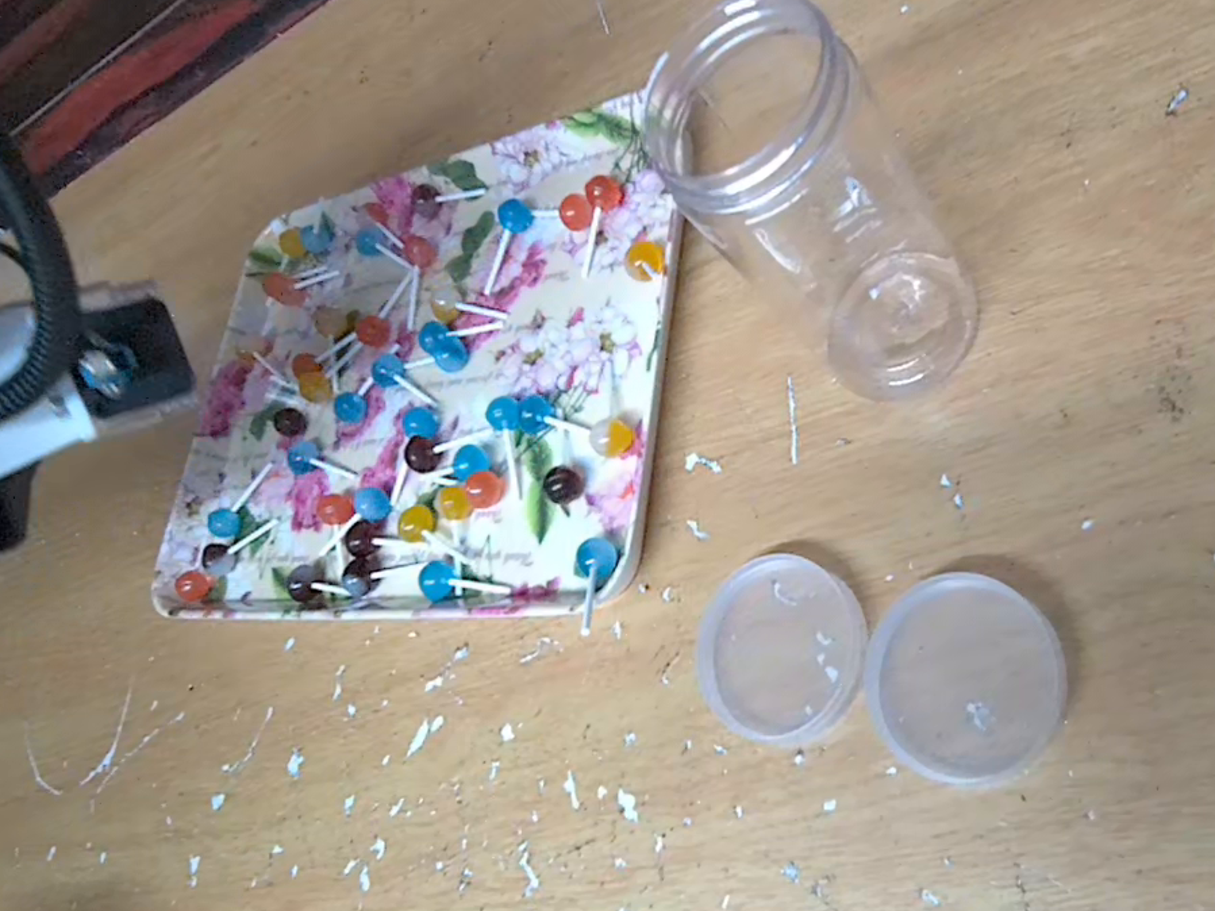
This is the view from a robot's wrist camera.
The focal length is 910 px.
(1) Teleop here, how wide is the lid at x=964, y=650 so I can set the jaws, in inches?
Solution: Width-wise, the lid at x=964, y=650 comes in at 2.2 inches.
